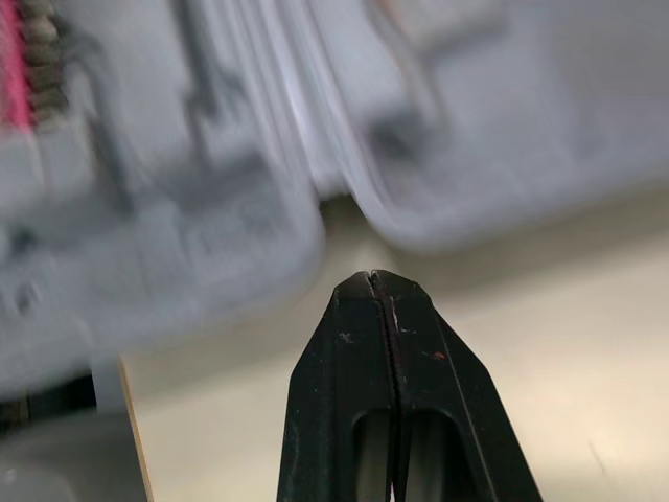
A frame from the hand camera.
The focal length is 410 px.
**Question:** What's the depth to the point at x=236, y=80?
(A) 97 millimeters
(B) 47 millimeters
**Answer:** A

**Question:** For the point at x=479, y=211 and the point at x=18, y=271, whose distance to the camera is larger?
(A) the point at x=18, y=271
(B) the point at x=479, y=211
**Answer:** A

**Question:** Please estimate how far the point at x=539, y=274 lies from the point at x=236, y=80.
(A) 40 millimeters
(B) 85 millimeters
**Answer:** B

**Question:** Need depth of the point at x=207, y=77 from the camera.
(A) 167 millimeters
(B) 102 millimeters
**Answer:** B

